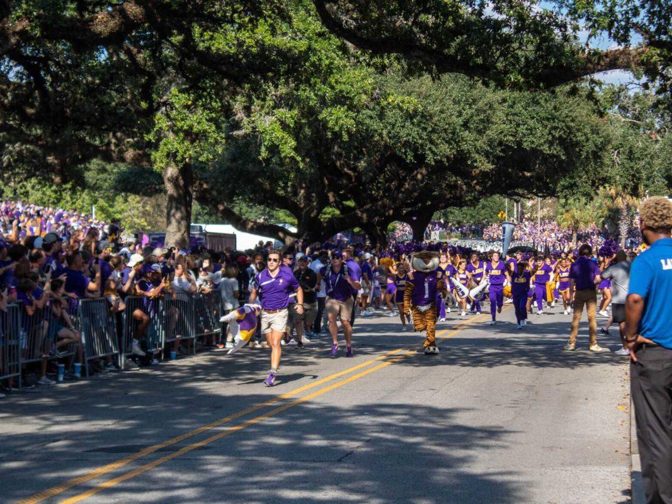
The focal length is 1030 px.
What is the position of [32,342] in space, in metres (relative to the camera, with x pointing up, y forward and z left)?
(-1.22, 13.79, 4.09)

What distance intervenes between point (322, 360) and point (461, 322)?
10012mm

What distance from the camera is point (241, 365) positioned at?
1652cm

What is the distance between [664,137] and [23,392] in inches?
1728

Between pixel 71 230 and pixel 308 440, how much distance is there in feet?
67.3

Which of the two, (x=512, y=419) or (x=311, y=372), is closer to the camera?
(x=512, y=419)

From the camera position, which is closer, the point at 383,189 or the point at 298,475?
the point at 298,475

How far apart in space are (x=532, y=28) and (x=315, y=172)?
29097 millimetres

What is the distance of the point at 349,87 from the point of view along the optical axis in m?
30.8

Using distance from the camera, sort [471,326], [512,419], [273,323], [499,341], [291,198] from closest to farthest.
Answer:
1. [512,419]
2. [273,323]
3. [499,341]
4. [471,326]
5. [291,198]

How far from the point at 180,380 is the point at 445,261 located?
16.5 metres

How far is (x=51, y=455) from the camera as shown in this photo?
8.94 m

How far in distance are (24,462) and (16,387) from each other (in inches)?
200

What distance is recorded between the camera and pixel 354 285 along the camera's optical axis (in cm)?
1822

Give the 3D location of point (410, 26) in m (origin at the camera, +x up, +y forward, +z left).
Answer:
(3.75, 17.12, -1.25)

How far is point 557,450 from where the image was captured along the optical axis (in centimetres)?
917

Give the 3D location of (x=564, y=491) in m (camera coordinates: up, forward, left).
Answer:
(-1.76, 7.57, -1.68)

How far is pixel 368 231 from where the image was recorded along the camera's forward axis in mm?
55205

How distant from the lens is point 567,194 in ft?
162

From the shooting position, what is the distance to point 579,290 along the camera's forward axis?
755 inches

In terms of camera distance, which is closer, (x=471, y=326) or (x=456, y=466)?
(x=456, y=466)

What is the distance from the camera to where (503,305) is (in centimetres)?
3533

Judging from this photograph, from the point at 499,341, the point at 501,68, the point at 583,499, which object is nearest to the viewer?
the point at 583,499
